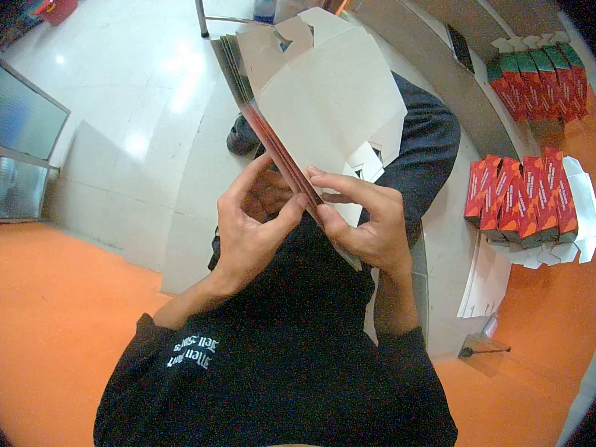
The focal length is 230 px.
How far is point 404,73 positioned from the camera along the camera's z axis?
0.487m

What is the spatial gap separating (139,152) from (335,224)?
1.059m

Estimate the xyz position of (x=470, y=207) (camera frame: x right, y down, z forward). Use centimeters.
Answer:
(48.4, -4.8, 50.3)

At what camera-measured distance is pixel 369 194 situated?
0.623 feet

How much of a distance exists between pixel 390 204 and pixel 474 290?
2.189ft

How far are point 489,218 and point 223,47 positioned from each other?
637 millimetres

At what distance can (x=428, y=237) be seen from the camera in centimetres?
50.0

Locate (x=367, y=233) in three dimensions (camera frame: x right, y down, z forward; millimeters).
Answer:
(65, 10, 204)

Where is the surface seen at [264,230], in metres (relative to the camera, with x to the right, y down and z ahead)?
(-0.028, 0.006, 0.189)

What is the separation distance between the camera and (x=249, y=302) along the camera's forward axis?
0.772 feet

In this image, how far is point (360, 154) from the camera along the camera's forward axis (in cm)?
35.9

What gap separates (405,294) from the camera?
0.838 feet

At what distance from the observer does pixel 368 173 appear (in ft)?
1.233

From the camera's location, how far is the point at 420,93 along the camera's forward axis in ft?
1.215

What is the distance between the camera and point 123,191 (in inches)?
33.55
